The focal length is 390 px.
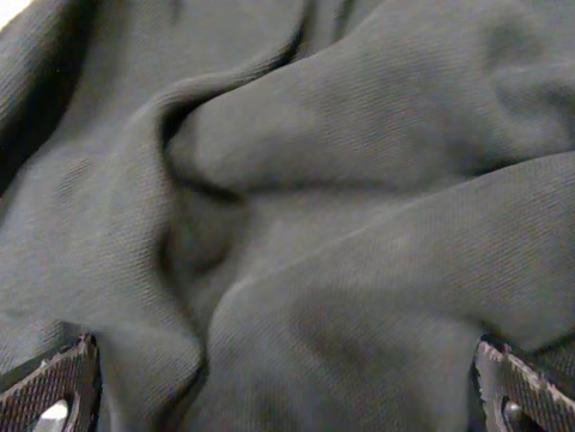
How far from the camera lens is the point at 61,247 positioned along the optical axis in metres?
0.101

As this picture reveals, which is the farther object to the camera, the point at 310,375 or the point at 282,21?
the point at 282,21

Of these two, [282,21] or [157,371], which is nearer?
[157,371]

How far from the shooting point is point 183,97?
11.0 centimetres

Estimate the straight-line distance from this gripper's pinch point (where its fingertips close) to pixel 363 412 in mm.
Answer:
23

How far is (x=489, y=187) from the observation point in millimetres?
100

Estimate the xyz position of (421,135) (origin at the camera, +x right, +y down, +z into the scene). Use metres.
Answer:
(0.036, -0.022, 0.104)

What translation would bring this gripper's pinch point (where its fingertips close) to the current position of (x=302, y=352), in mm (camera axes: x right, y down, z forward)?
(3, -1, -1)

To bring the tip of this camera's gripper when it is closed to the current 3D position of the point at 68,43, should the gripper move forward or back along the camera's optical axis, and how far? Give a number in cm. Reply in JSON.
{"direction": "forward", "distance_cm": 1.9}

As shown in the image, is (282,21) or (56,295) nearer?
(56,295)

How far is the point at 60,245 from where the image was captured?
0.101 m

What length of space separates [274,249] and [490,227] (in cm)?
5.5

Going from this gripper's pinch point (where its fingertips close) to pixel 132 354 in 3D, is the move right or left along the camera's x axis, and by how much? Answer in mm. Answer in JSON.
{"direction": "left", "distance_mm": 39}

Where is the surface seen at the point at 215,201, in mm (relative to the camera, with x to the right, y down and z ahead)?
(-20, -4, 108)

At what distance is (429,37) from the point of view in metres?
0.101

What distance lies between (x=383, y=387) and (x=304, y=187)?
5.5 cm

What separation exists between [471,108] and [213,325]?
0.088m

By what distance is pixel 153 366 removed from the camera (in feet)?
0.314

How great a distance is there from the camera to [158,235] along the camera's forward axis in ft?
0.320

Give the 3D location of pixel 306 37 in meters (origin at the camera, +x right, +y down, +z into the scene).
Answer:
(0.006, -0.055, 0.121)

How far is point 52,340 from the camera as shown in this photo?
9.7cm

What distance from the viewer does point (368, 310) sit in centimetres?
9.4

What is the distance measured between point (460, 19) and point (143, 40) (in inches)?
3.71

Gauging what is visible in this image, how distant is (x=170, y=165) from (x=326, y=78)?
0.048 m

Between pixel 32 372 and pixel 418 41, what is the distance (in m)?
0.115
